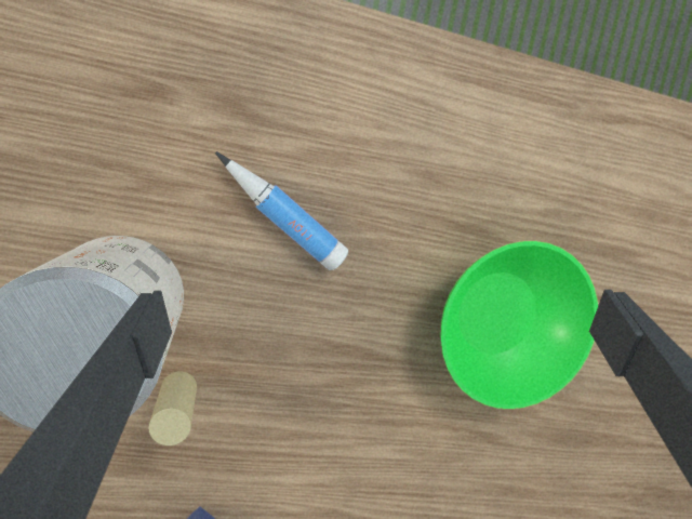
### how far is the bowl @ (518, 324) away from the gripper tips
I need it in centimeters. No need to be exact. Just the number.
28

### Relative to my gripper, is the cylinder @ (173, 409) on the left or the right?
left

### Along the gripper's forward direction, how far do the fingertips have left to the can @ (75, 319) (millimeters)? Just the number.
59

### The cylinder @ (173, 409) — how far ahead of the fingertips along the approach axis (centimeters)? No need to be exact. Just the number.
9

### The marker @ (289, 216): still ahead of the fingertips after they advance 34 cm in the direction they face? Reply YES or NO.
NO.

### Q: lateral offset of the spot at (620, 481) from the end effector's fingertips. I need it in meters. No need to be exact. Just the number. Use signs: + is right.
0.22

